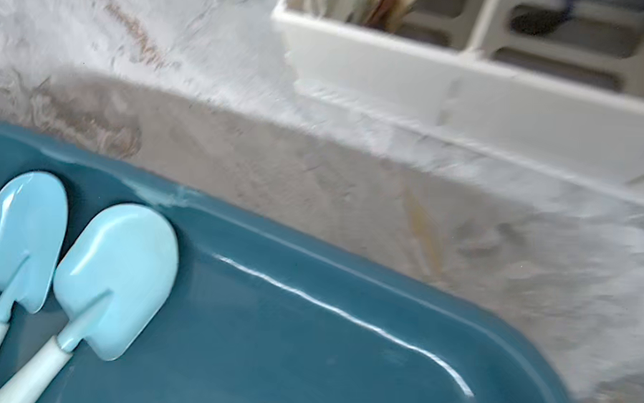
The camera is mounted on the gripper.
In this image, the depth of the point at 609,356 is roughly 274 mm.
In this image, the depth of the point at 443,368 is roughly 276 mm.
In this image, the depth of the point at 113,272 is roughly 274 mm.
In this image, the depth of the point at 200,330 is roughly 289 mm.
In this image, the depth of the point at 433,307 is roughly 215 mm.
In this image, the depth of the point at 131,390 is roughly 286 mm.
